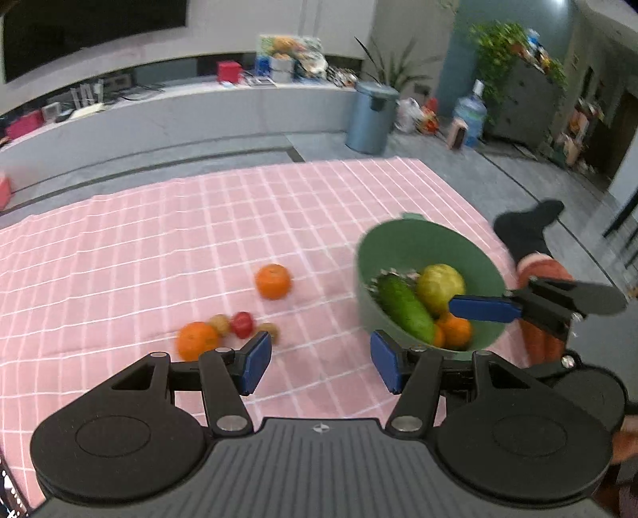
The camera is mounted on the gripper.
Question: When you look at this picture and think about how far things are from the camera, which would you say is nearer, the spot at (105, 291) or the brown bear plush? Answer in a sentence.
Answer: No brown bear plush in view, so I can't say.

Question: which is deeper the spot at (384, 81) or the blue-grey bin
Answer in a sentence.
Answer: Of the pair the spot at (384, 81) and the blue-grey bin, the one farther out is the spot at (384, 81).

